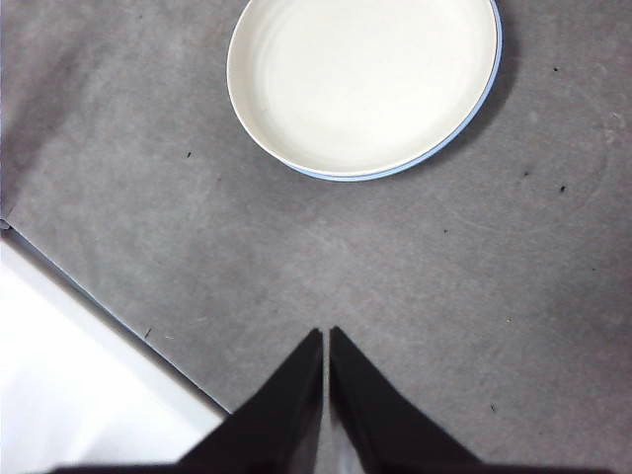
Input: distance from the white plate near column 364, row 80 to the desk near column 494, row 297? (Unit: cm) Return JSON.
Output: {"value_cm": 19.3}
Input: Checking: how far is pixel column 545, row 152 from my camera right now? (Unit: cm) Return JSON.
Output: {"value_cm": 30.2}
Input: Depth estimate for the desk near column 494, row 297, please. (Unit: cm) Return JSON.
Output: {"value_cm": 29.0}
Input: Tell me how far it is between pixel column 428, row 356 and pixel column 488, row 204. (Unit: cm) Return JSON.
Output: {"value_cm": 11.1}
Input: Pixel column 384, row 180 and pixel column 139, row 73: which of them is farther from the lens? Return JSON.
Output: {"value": "pixel column 139, row 73"}
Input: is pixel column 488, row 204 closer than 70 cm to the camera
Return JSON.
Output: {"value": true}
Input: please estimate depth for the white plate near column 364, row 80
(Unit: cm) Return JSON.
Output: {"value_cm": 35.6}
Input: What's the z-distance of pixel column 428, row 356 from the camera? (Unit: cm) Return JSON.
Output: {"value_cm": 29.4}
